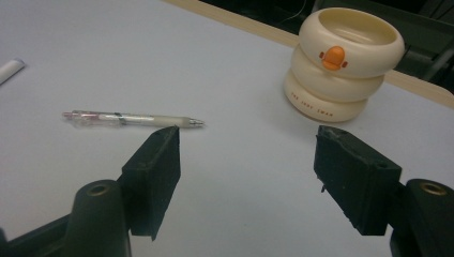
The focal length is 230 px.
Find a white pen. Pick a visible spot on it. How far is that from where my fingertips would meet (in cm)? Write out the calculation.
Where the fingertips would meet: at (245, 145), depth ≈ 11.2 cm
White pen: at (86, 118), depth ≈ 24.2 cm
Ahead = object depth - fingertip depth = 24.2 - 11.2 = 13.0 cm
Right of the fingertips ≈ -15.6 cm
Down from the fingertips ≈ -1.9 cm
Total distance = sqrt(ahead^2 + right^2 + down^2) = sqrt(13.0^2 + (-15.6)^2 + (-1.9)^2) = 20.4 cm
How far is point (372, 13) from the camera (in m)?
1.196
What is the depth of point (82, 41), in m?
0.342
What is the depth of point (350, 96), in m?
0.236
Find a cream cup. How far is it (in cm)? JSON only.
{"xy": [352, 44], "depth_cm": 20.5}
